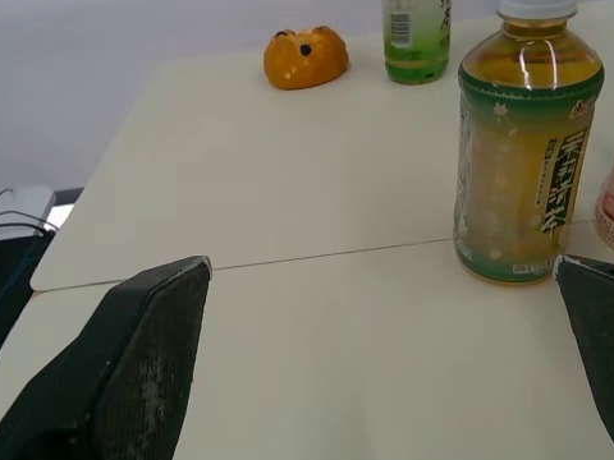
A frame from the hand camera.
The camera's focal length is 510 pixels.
**Question:** Report the depth difference of pixel (269, 220) with respect to the small green tea bottle at (526, 147).
**Answer:** 5.5 inches

**Question:** From the camera, how far is pixel (337, 65)?
**Answer:** 20.3 inches

**Question:** How far off is pixel (568, 114) from whoever took this picture?
**Answer:** 7.8 inches

**Question:** Which one's further back, pixel (384, 61) or pixel (608, 234)?
**Answer:** pixel (384, 61)

